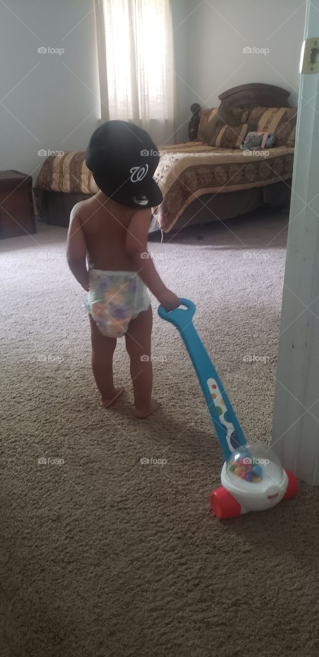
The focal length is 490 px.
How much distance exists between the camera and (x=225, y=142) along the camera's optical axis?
4270mm

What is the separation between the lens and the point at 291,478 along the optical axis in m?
1.04

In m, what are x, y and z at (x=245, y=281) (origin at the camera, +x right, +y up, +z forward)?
(0.44, 0.24, 2.48)

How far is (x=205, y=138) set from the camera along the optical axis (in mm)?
4512

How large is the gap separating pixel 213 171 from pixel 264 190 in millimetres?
555

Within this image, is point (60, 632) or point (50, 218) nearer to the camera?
point (60, 632)

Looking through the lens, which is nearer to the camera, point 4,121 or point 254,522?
point 254,522

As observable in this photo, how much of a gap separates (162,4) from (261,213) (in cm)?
229

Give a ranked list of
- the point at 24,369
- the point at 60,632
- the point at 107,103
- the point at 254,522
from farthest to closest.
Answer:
the point at 107,103 → the point at 24,369 → the point at 254,522 → the point at 60,632

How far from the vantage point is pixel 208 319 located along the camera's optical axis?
201 cm

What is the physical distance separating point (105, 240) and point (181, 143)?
3818 millimetres

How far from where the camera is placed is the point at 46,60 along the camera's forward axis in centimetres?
397

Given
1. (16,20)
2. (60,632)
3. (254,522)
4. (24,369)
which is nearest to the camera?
(60,632)

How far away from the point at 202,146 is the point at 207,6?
1.49 metres

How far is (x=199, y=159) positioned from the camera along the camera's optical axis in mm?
3188

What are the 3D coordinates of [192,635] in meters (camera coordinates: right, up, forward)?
(0.05, -0.49, 0.78)

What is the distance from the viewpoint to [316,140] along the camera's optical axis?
0.86m

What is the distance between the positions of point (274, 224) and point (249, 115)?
1.30 m

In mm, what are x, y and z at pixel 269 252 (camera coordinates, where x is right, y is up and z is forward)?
(664, 460, 2947)

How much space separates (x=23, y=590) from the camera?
0.86 m

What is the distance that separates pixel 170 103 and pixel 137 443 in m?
4.44

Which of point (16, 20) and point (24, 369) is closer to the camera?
point (24, 369)

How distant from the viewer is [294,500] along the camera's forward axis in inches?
41.4
